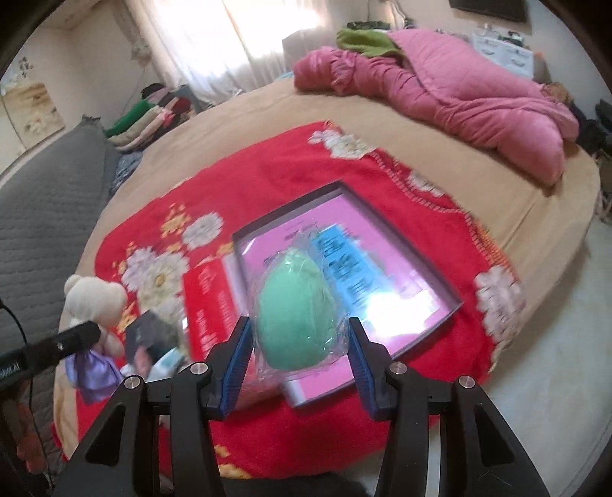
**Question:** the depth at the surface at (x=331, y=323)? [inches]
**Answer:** 4.1 in from the camera.

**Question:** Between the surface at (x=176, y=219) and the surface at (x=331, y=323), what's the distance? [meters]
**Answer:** About 0.581 m.

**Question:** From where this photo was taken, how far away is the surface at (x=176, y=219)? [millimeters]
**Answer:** The camera is 554 mm from the surface at (x=176, y=219).

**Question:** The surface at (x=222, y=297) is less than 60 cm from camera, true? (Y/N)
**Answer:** Y.

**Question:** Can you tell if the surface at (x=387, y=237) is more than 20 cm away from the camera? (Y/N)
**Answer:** Y.

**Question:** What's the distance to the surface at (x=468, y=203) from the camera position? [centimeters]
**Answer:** Estimated at 34.3 cm.

